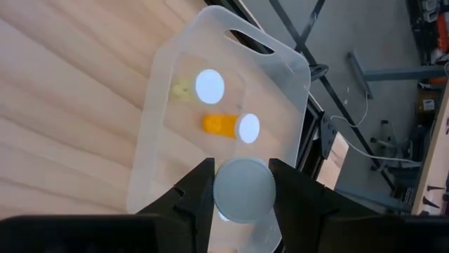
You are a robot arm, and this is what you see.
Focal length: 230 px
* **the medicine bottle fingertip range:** 18 mm
